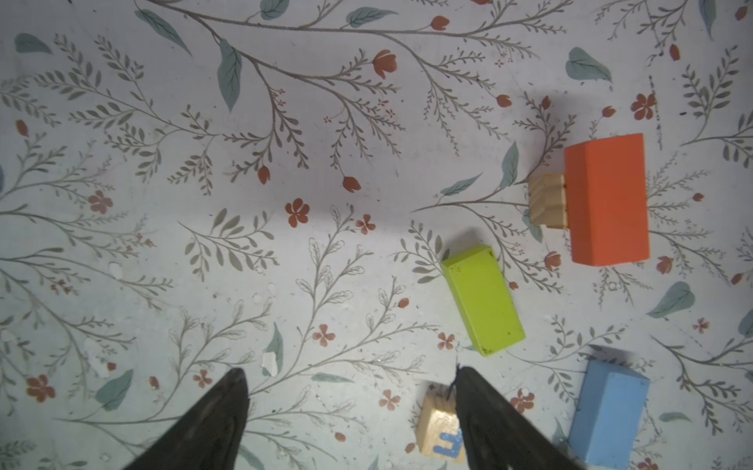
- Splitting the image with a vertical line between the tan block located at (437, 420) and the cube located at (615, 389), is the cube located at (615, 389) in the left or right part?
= right
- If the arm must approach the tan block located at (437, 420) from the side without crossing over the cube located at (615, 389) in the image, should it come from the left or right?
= left
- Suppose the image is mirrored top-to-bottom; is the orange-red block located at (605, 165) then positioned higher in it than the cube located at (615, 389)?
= no
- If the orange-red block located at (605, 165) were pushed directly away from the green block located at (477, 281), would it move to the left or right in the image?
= right
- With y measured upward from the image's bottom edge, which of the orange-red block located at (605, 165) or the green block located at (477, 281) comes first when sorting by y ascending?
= the green block
